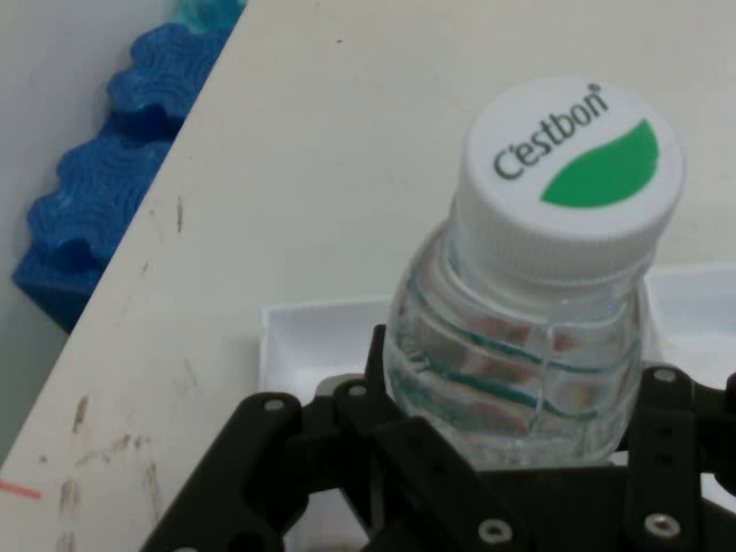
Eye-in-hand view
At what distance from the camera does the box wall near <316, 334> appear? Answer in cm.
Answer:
37.9
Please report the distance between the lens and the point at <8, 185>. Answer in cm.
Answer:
56.9
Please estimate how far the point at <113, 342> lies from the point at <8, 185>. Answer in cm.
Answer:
21.1
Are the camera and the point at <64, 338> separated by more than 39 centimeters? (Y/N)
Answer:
Y.
